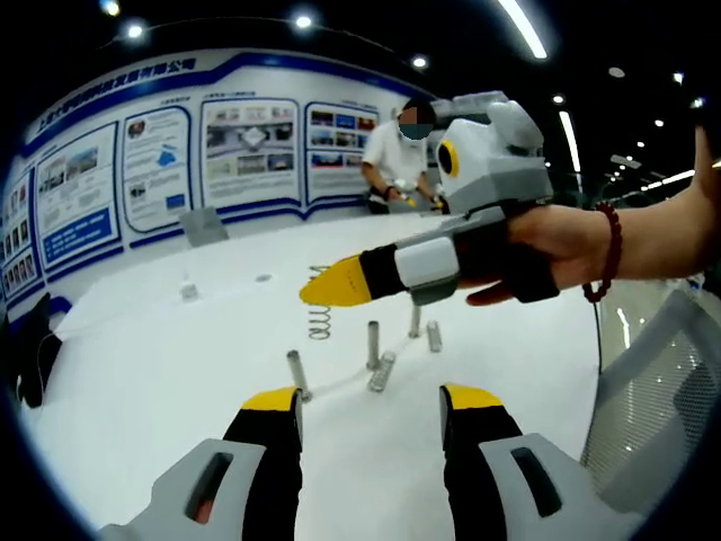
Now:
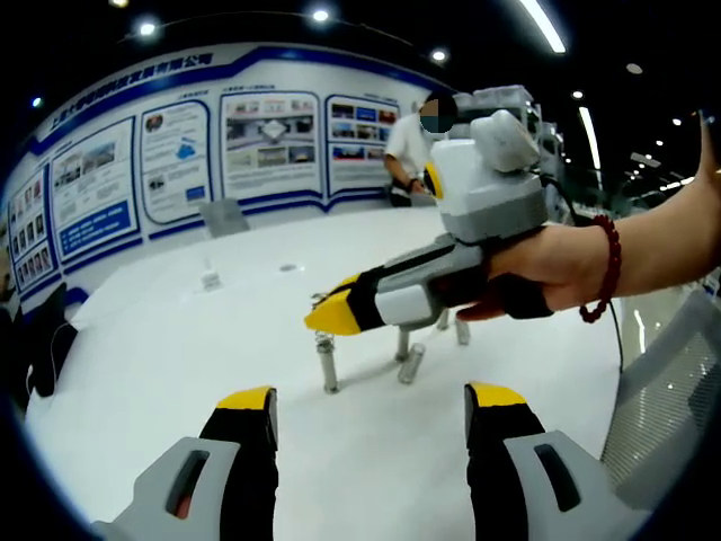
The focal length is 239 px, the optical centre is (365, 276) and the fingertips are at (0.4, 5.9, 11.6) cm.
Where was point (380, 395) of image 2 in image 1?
[352, 402]
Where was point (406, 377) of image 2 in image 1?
[376, 384]
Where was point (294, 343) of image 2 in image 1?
[270, 352]
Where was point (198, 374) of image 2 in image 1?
[184, 386]
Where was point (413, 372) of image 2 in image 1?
[384, 380]
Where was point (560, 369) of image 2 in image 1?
[538, 371]
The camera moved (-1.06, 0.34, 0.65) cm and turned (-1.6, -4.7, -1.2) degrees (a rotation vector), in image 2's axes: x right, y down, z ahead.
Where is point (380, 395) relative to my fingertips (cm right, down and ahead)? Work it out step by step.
In image 1: (352, 402)
Lens distortion: too large to triangulate
Depth ≈ 20.5 cm
Right of the camera ≈ 1.4 cm
Down from the camera ≈ 11.2 cm
Offset = (right, down, depth) - fingertips = (1.4, 11.2, 20.5) - (0.4, 5.9, 11.6) = (1.0, 5.3, 8.9) cm
Would closing now pinch that exact spot? no
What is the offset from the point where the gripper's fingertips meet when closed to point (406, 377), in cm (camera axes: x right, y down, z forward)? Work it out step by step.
In image 1: (376, 384)
Lens distortion: too large to triangulate
Depth ≈ 21.7 cm
Right of the camera ≈ 4.0 cm
Down from the camera ≈ 9.9 cm
Offset = (right, down, depth) - fingertips = (4.0, 9.9, 21.7) - (0.4, 5.9, 11.6) = (3.6, 4.0, 10.1) cm
Would closing now pinch that exact spot? no
